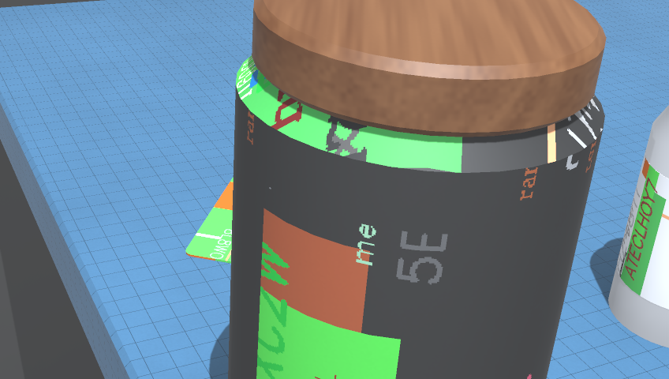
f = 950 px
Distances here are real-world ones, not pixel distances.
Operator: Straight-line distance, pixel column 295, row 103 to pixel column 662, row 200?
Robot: around 16.5 cm
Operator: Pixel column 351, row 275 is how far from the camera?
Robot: around 19.9 cm
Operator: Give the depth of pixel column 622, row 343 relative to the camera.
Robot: around 33.0 cm
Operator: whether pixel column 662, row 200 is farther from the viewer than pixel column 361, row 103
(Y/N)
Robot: Y
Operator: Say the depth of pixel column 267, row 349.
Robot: around 22.3 cm
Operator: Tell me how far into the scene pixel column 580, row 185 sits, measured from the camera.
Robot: around 20.6 cm
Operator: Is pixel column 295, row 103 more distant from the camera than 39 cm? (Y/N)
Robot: N
